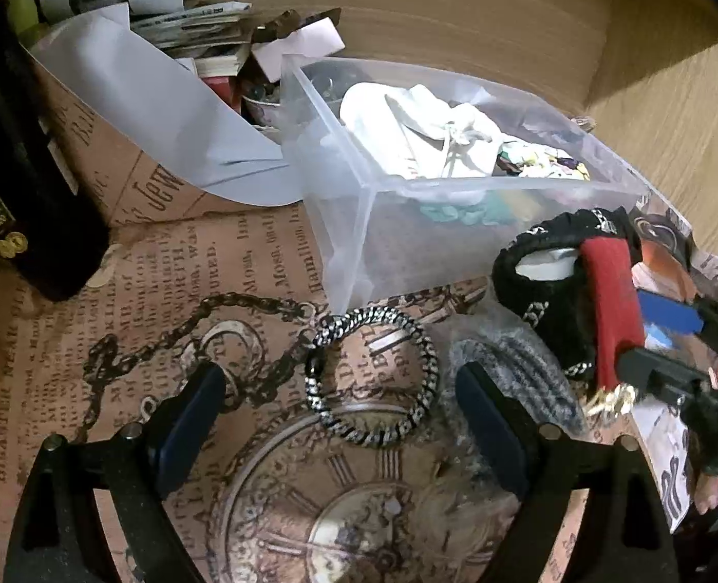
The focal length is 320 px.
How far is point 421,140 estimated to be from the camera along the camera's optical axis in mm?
141

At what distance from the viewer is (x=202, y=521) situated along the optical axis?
8.3cm

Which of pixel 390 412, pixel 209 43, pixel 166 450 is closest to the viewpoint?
pixel 166 450

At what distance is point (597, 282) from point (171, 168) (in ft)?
0.766

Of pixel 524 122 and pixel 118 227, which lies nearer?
pixel 118 227

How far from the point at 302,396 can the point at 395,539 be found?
2.78 inches

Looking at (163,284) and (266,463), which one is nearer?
(266,463)

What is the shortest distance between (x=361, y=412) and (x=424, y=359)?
0.039 meters

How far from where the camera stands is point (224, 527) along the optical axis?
83mm

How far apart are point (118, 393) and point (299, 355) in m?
0.088

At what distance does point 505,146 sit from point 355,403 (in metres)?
0.184

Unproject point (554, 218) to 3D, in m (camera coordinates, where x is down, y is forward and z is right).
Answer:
(-0.038, 0.143, 0.106)

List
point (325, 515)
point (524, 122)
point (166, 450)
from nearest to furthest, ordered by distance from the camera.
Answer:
point (166, 450), point (325, 515), point (524, 122)

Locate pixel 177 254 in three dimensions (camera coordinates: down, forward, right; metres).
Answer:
(-0.021, 0.158, -0.103)

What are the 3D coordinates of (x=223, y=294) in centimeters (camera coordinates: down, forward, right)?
(0.2, 14.8, -6.8)

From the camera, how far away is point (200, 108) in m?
0.168

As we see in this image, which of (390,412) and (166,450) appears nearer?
(166,450)

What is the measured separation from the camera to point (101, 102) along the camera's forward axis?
0.113 meters

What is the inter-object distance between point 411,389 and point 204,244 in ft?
0.445

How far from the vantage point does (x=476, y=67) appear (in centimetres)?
30.4

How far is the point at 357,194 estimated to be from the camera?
0.299 feet

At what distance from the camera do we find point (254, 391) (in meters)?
0.122

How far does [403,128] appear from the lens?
139 millimetres
